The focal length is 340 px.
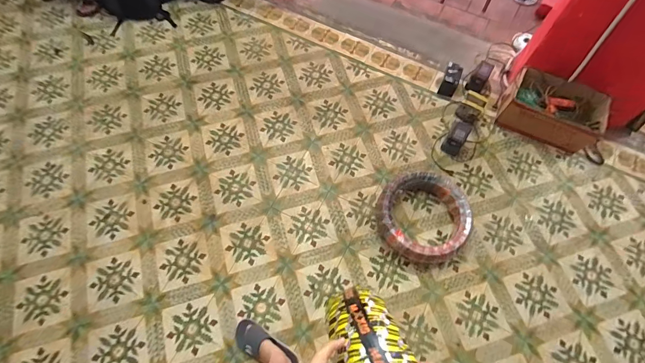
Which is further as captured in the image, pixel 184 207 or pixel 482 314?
pixel 184 207

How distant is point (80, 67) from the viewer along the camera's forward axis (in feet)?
6.037

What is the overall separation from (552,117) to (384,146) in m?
0.773

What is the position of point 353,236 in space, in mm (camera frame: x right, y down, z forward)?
(140, 247, 1538)

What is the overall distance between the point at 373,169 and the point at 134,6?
5.335ft

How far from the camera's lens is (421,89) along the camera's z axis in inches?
74.43

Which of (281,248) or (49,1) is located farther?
(49,1)

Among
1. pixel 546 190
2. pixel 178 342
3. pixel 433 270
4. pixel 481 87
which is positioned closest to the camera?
pixel 178 342

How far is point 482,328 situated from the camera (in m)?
1.381

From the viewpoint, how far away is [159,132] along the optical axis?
67.63 inches

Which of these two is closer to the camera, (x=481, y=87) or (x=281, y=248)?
(x=281, y=248)

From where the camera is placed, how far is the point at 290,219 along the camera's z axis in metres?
1.559

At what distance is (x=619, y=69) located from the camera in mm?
1521

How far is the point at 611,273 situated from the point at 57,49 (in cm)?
295.6

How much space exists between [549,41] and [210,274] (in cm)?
186.1

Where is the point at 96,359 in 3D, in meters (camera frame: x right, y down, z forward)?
(-0.852, 0.668, 1.275)

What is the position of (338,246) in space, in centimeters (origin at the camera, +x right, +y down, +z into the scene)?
(7.2, 28.8, 151.7)

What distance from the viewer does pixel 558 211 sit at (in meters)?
1.614

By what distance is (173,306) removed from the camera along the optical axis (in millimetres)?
1380

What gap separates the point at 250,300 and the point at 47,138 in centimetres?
127.5

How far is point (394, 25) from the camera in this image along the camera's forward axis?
2.097m

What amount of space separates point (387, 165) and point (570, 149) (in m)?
0.893

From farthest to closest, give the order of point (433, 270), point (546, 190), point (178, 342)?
point (546, 190) → point (433, 270) → point (178, 342)
